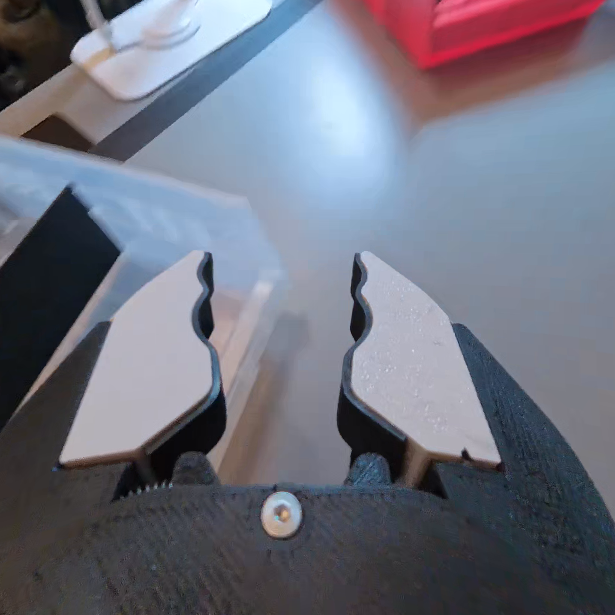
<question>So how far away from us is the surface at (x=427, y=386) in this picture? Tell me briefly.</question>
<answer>Roughly 0.078 m.</answer>
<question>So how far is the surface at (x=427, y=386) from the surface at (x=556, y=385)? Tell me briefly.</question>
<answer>Roughly 0.194 m in a straight line.</answer>
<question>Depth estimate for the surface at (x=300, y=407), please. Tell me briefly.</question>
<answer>Maybe 0.231 m.</answer>
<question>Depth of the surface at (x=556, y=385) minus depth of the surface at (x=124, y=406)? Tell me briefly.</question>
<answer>Around 0.156 m deeper.</answer>
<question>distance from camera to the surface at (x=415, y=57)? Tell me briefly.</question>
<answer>Estimated at 0.327 m.</answer>
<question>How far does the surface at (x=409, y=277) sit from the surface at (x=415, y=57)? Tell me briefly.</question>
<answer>0.236 m or so.</answer>
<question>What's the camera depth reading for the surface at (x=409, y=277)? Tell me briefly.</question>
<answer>Estimated at 0.257 m.</answer>
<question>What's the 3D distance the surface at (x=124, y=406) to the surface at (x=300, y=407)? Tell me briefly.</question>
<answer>Close to 0.171 m.</answer>
